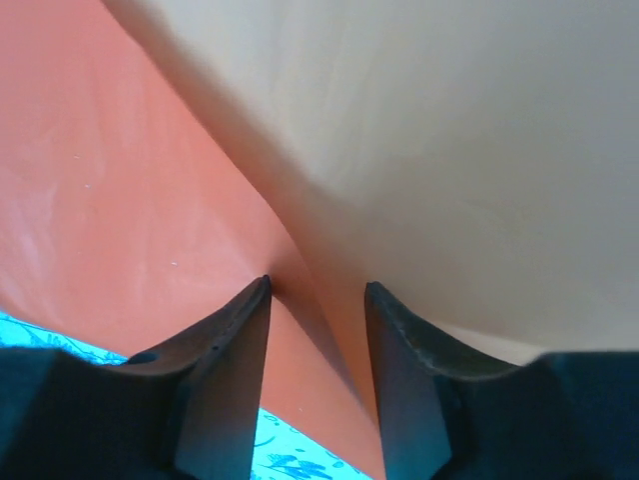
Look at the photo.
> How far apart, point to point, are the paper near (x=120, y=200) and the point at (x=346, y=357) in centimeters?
11.7
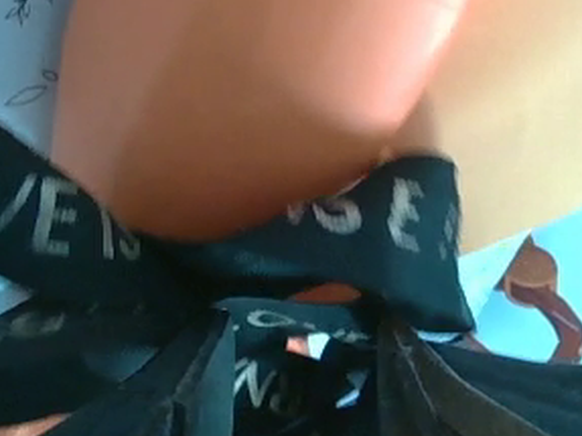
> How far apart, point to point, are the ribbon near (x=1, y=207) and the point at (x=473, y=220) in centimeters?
8.7
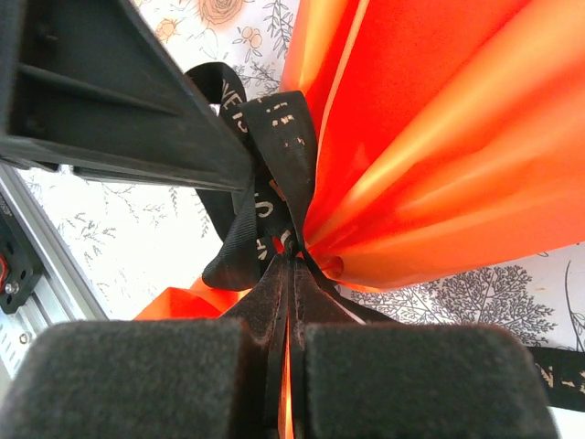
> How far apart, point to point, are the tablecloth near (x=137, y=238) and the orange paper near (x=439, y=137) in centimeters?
24.7
